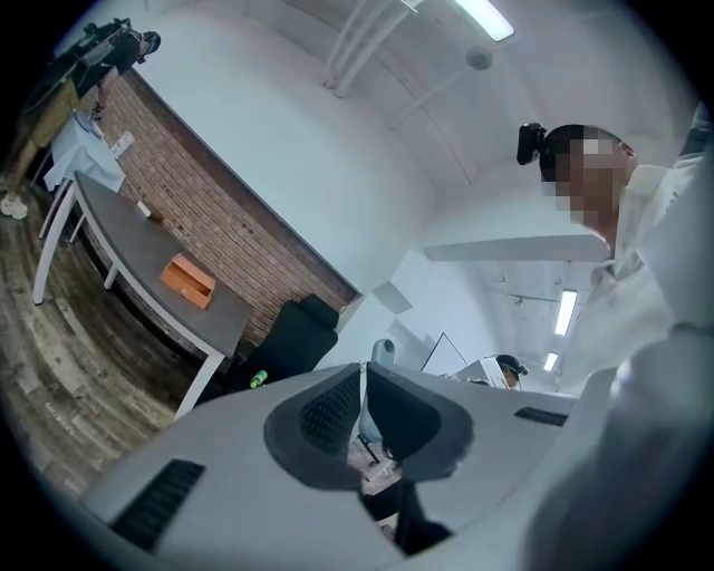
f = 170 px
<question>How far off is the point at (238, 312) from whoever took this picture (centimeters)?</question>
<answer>The camera is 86.3 centimeters from the point at (238, 312).</answer>
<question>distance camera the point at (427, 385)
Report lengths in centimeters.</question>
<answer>7.2 centimeters.</answer>
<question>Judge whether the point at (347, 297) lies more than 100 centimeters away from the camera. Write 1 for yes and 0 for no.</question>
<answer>1</answer>
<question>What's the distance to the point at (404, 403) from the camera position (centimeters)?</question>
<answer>Approximately 7.1 centimeters.</answer>
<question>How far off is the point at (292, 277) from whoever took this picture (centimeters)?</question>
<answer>132.1 centimeters from the camera.</answer>
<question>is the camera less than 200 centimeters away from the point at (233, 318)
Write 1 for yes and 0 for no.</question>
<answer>1</answer>
